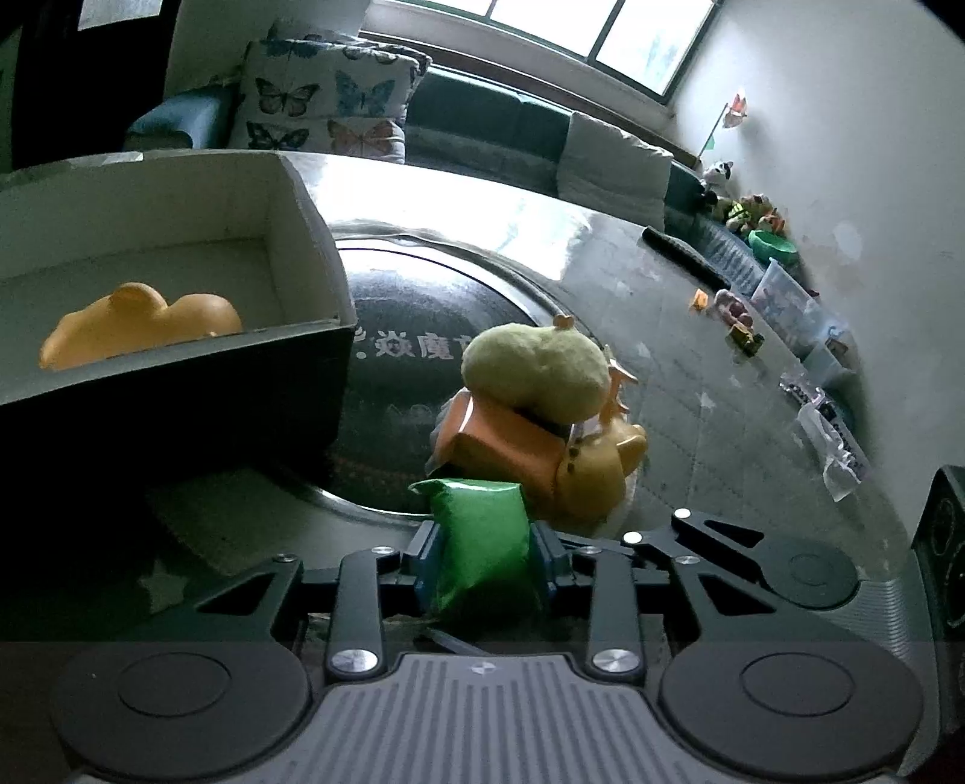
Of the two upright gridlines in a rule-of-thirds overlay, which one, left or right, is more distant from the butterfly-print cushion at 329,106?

Right

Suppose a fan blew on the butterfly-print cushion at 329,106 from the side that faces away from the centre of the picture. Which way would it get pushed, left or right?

Right

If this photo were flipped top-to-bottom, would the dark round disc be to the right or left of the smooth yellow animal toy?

Left

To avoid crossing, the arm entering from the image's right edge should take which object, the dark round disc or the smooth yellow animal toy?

The smooth yellow animal toy

